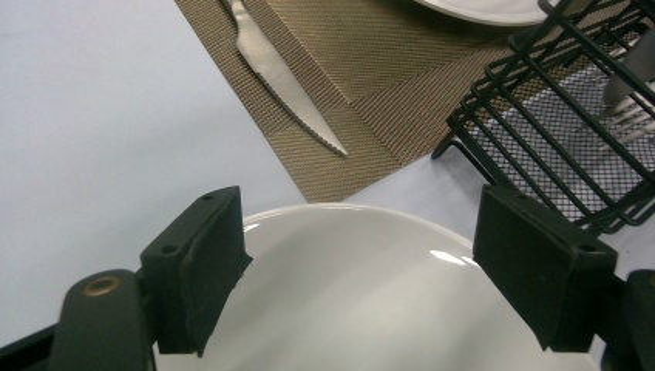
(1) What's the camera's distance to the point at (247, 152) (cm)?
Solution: About 17.2 cm.
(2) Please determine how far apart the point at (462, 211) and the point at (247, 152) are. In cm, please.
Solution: Straight line: 11.7 cm.
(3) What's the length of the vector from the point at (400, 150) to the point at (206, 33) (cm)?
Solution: Best guess: 14.0 cm.
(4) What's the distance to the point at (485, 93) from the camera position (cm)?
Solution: The depth is 14.0 cm.
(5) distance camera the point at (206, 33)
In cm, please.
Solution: Somewhere near 20.7 cm.
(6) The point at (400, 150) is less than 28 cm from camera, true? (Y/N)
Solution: Y
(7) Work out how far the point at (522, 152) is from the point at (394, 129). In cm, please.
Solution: It's about 7.9 cm.
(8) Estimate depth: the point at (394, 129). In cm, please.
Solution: Close to 19.5 cm.
